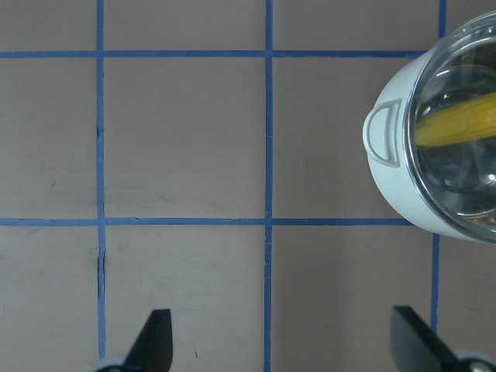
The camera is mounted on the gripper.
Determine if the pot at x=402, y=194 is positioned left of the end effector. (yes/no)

no

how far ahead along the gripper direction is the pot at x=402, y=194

around 0.248 meters

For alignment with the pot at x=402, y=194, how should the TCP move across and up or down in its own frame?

0.160 meters to the right / 0.024 meters up

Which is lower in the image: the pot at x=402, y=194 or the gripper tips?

the gripper tips

